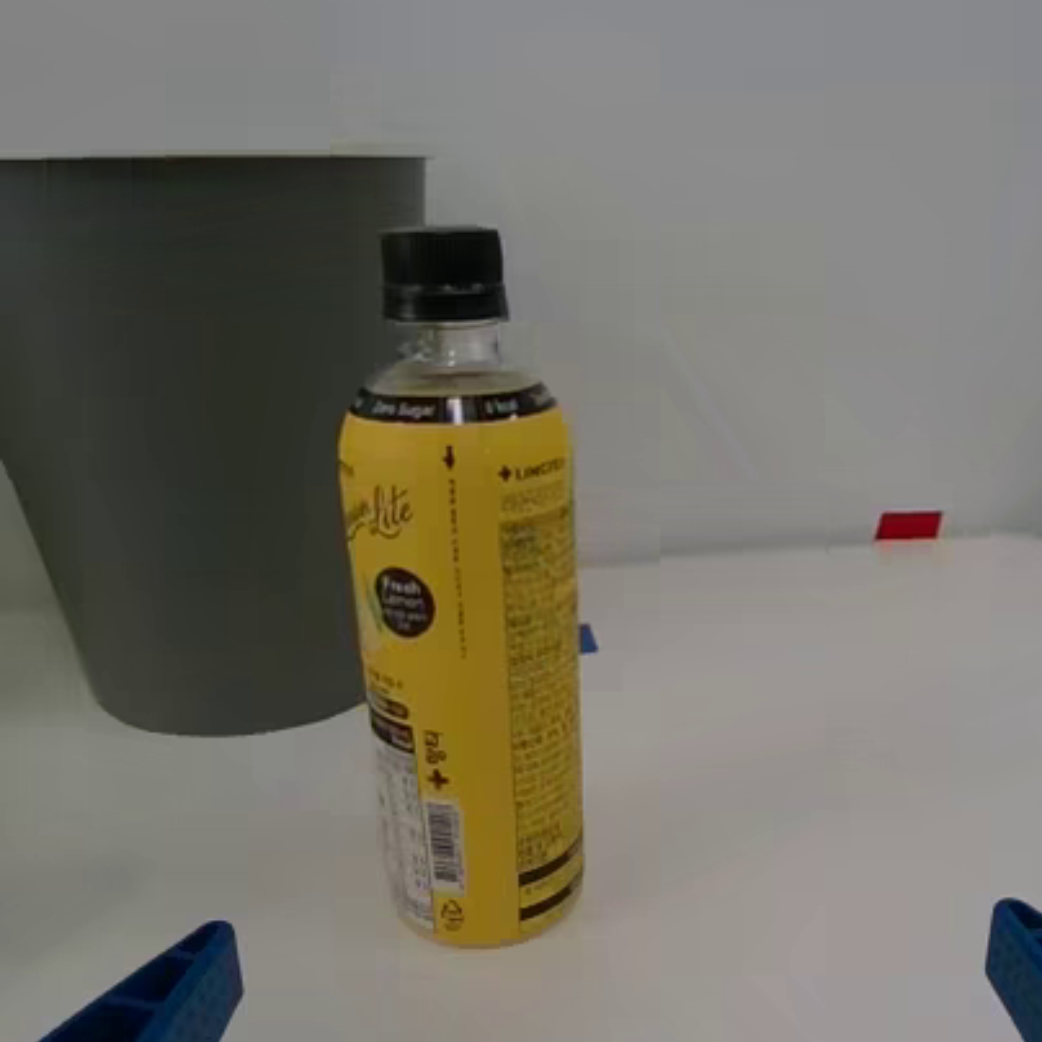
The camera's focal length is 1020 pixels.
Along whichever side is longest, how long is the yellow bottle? 20.5 cm
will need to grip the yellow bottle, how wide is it 6.0 cm
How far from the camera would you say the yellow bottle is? 26.0 cm
